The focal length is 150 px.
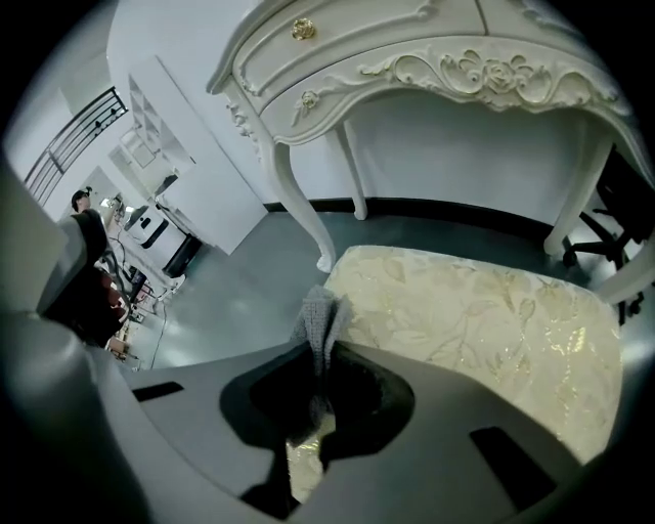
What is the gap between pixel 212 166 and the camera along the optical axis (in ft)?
3.160

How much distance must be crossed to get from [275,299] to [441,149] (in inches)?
39.49

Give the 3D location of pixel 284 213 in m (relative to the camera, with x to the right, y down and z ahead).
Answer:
(-0.382, -0.448, 1.295)

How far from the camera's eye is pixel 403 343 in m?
0.092

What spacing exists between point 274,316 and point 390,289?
0.736 metres

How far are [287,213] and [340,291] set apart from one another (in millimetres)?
1273

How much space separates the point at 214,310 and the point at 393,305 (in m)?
1.252

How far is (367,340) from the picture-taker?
0.103 metres

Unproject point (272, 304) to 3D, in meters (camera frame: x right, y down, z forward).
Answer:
(-0.291, 0.216, 0.784)

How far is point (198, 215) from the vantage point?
991 millimetres

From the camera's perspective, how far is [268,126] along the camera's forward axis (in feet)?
0.830

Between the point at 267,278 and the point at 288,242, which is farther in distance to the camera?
the point at 288,242

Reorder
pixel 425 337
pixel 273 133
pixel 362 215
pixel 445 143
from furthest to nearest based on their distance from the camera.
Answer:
pixel 362 215 → pixel 445 143 → pixel 273 133 → pixel 425 337

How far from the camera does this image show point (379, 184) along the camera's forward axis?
68.7 cm

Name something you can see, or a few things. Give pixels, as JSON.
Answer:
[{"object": "grey cloth", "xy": [319, 311]}]

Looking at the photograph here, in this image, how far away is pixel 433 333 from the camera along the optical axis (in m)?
0.087

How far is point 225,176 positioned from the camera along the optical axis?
1.067 metres

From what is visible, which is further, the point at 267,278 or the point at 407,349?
the point at 267,278
